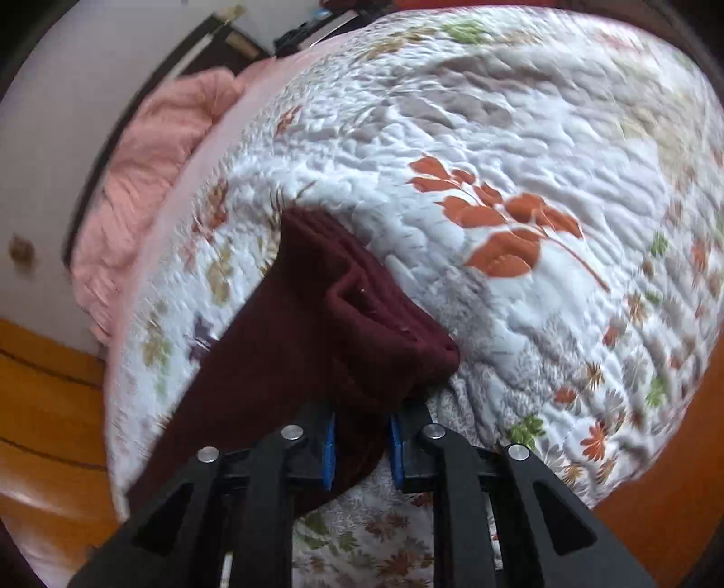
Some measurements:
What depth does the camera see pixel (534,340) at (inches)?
Around 3.1 inches.
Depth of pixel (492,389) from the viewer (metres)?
0.083 metres.
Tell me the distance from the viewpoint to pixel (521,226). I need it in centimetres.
It's roughly 9.6 centimetres from the lens.
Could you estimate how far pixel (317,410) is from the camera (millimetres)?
Its depth is about 90 millimetres.
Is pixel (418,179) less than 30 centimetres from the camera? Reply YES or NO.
YES
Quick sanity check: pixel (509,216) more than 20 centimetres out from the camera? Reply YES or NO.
NO
